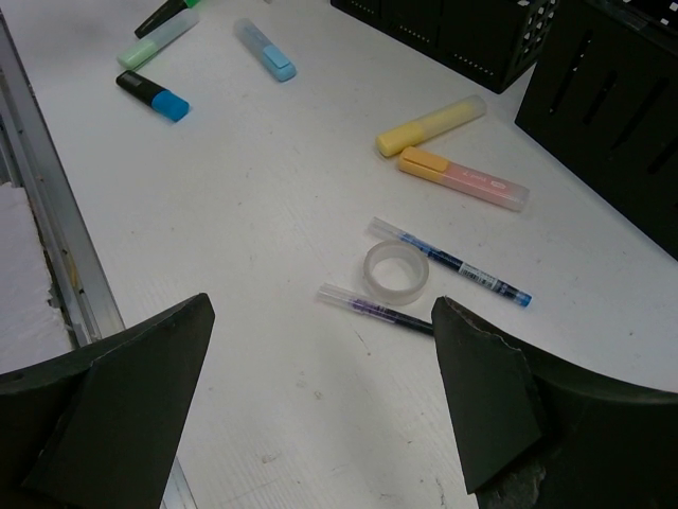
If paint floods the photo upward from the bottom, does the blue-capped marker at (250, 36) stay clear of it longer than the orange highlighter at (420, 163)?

yes

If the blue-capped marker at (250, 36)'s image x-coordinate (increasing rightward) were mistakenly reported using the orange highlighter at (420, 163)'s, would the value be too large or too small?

too large

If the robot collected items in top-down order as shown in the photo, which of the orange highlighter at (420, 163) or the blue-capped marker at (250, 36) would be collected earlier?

the blue-capped marker

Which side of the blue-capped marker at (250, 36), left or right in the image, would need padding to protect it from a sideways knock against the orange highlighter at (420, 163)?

right

